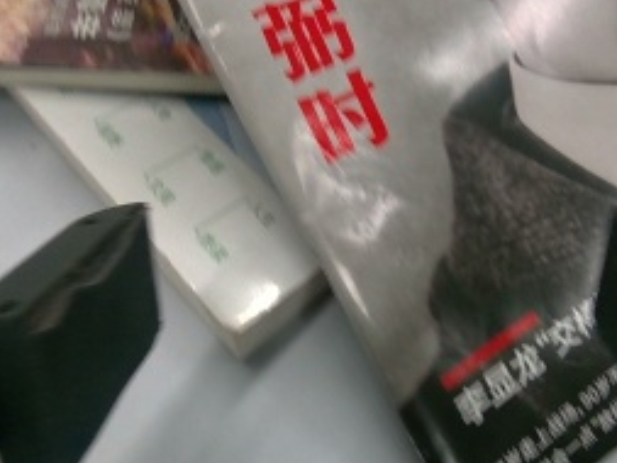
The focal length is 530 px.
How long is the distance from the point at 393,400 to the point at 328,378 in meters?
0.022

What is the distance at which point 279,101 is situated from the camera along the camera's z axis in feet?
0.366

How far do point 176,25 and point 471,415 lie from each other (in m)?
0.123

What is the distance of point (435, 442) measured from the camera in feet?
0.366

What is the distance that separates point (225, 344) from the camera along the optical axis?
13.3 centimetres

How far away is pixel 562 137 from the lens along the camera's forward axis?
12.6 cm

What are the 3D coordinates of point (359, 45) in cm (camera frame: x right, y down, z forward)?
(1.2, -4.1, 11.6)

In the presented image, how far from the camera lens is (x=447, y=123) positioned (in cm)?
12.0

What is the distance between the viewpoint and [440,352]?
0.373 feet

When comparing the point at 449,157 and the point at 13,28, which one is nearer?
the point at 449,157

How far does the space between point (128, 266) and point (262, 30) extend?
5.9 cm

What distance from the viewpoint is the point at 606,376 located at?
118 millimetres

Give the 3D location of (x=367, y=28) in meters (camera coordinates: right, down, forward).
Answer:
(0.013, -0.045, 0.117)

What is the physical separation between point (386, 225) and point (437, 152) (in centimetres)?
2.1

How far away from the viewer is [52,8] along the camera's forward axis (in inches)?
5.73

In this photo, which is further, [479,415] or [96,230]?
[479,415]

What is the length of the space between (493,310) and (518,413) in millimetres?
24

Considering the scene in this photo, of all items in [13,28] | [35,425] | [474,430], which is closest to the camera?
[35,425]

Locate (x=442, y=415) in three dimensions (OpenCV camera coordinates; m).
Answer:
(0.029, 0.040, 0.112)

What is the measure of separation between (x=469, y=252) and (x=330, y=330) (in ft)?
0.136

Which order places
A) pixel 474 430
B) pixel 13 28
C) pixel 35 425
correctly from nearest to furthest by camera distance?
1. pixel 35 425
2. pixel 474 430
3. pixel 13 28

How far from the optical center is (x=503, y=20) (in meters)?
0.125

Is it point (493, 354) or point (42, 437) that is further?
point (493, 354)
